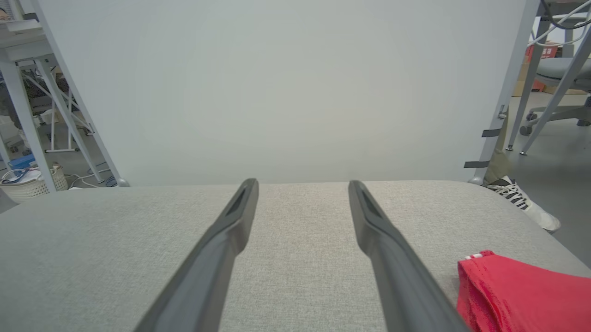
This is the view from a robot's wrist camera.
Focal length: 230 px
Is point (542, 282) further away from the camera than point (482, 172)?
Options: No | Yes
=> No
Which is closer to the camera if you compare point (309, 216) and point (359, 21)?
Options: point (309, 216) | point (359, 21)
=> point (309, 216)
Work out how far point (415, 101) is from the camera's viewpoint.
Options: 574 millimetres | 1248 millimetres | 2715 millimetres | 5906 millimetres
=> 574 millimetres
I'm trying to figure out if point (176, 263) or point (176, 219) is closer to the camera. Which?
Options: point (176, 219) | point (176, 263)
=> point (176, 263)
